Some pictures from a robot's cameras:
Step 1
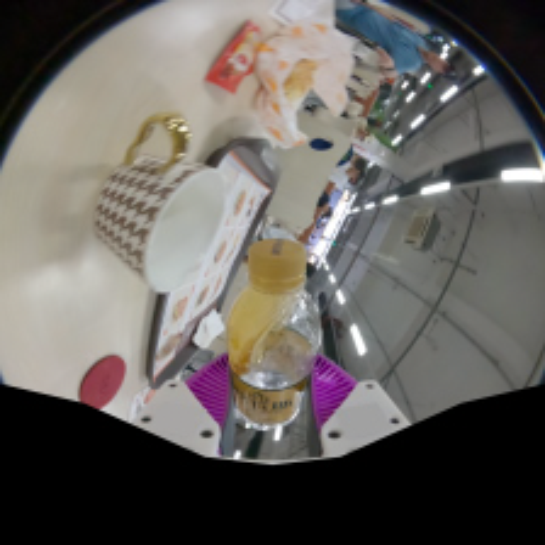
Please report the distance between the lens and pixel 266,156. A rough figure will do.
25 centimetres
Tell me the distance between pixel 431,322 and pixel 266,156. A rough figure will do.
419 centimetres
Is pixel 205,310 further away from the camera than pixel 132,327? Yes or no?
yes
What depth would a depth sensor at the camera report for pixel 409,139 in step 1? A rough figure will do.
487 centimetres
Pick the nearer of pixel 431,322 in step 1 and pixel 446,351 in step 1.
pixel 446,351 in step 1
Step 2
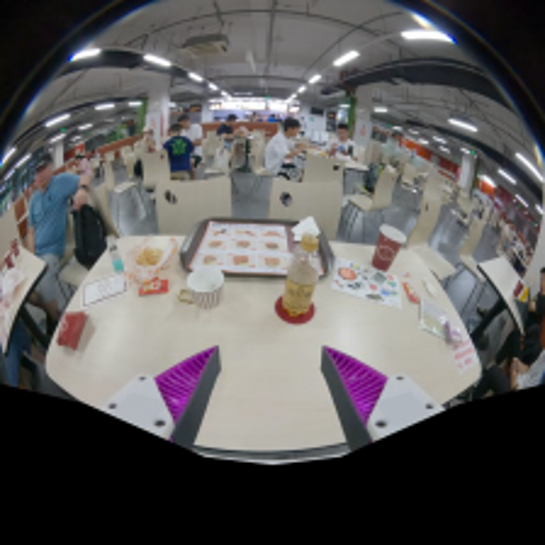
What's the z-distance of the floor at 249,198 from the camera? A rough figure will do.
311 centimetres
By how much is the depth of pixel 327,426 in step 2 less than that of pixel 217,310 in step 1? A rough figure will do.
27 centimetres
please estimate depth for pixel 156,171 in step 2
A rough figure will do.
184 centimetres
